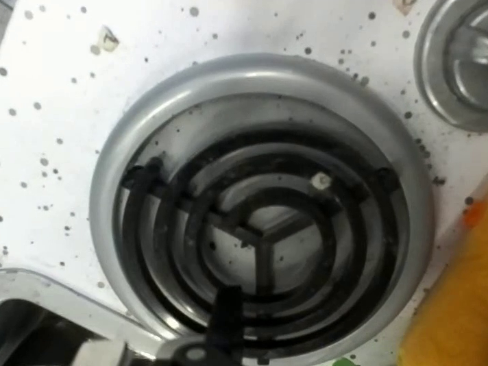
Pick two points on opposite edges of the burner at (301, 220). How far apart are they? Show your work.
Physical size ≈ 13.4 cm
Edge pixels: (101, 152), (427, 263)
Apparent size = √((427 - 101)² + (263 - 152)²) = 344 px
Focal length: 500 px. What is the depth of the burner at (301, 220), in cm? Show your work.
Distance = focal length · physical size / apparent size = 500 · 13.4 / 344 = 19.5 cm
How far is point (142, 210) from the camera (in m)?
0.196
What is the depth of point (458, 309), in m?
0.187
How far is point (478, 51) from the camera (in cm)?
17.1
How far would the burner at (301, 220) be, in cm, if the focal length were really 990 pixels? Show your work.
Distance = focal length · physical size / apparent size = 990 · 13.4 / 344 = 38.6 cm
